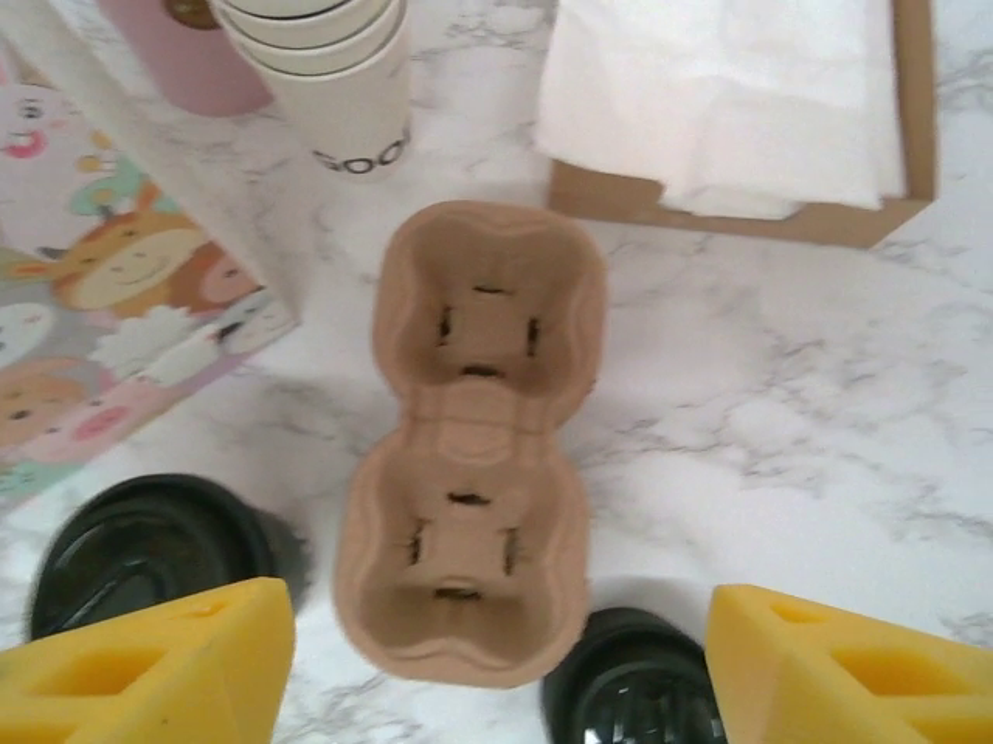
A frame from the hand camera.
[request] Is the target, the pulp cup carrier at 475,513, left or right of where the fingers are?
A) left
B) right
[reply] A) left
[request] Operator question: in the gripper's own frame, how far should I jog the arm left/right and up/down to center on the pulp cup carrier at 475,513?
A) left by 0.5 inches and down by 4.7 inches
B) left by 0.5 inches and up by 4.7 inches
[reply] A) left by 0.5 inches and down by 4.7 inches
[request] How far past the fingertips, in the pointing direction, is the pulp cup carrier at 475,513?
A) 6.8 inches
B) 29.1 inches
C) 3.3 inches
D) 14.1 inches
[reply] A) 6.8 inches
